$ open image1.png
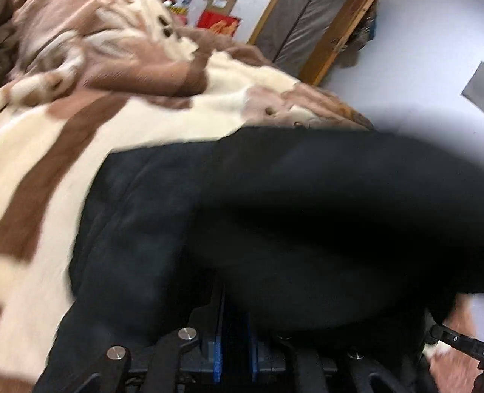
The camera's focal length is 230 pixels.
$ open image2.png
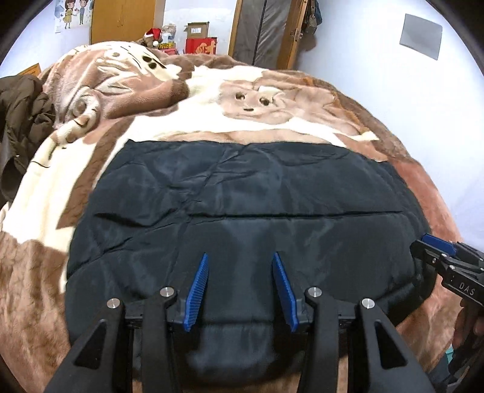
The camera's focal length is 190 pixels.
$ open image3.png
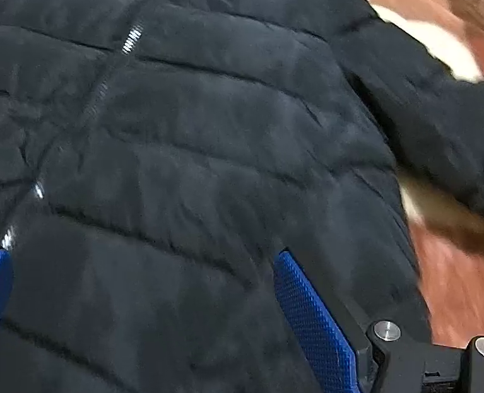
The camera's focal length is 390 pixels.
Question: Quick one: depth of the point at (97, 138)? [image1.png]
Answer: Around 266mm

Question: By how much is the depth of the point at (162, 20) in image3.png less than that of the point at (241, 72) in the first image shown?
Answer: 423mm

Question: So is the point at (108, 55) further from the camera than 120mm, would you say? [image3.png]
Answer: Yep

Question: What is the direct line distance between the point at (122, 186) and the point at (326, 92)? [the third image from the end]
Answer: Around 1118mm

